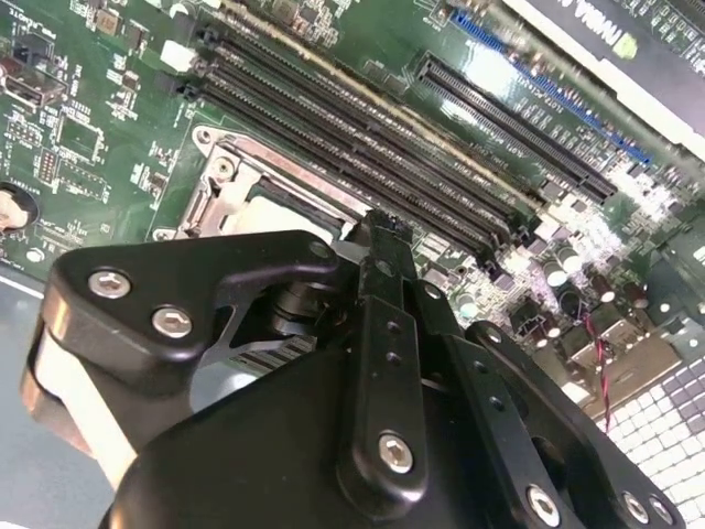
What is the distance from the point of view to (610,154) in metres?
0.17

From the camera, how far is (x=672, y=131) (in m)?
0.09

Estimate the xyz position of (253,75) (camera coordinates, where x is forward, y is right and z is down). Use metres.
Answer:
(0.159, -0.035, -0.068)

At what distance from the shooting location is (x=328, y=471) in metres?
0.06

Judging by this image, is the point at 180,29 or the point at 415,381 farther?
the point at 180,29

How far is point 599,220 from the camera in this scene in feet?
0.60

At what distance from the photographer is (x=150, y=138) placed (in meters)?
0.18

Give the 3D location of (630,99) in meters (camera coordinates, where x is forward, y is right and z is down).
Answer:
(0.092, 0.059, -0.034)

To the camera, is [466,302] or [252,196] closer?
[252,196]

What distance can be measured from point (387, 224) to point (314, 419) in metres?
0.09

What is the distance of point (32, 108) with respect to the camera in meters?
0.17

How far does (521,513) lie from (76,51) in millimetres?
196

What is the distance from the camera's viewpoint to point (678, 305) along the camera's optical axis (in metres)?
0.18

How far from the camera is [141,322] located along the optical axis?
0.07m

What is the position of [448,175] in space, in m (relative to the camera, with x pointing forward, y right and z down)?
(0.176, 0.040, -0.035)

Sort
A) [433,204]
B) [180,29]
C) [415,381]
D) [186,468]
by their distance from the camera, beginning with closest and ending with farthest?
[186,468] < [415,381] < [180,29] < [433,204]

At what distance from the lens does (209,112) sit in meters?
0.17

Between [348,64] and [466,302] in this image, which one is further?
[466,302]

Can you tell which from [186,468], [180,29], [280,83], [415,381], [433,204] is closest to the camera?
[186,468]

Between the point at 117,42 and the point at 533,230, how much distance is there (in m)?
0.17

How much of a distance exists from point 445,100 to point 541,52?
7.6 cm

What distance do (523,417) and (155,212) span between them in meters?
0.17

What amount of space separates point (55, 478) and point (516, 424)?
32.1 centimetres
